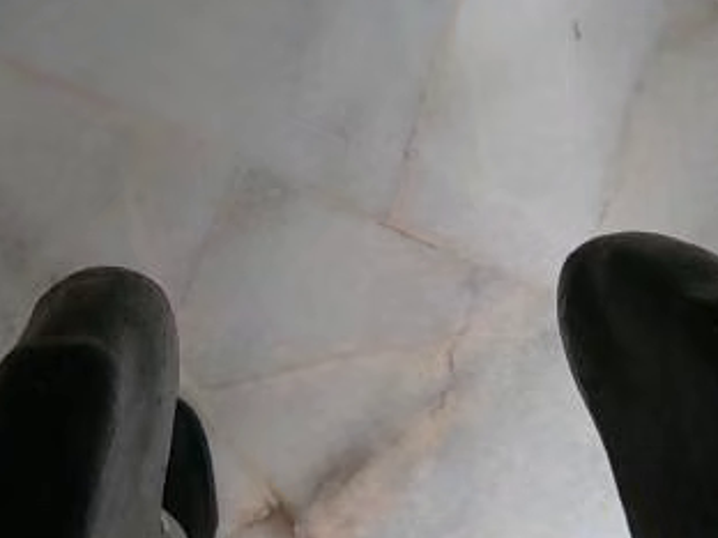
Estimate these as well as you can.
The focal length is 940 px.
Query: Please compute the straight-line distance between the surface at (263, 426) and the surface at (123, 132).
(1) 4.8 centimetres
(2) 22.9 centimetres
(3) 10.5 centimetres
(4) 2.2 centimetres
Result: 2
Query: Please compute the straight-line distance between the surface at (514, 90) and the surface at (327, 369).
(1) 48.2 centimetres
(2) 24.1 centimetres
(3) 96.6 centimetres
(4) 12.0 centimetres
Result: 2
Query: Please compute the straight-line distance between the surface at (385, 506) and the surface at (560, 205).
(1) 24.6 centimetres
(2) 3.4 centimetres
(3) 12.7 centimetres
(4) 6.5 centimetres
Result: 1
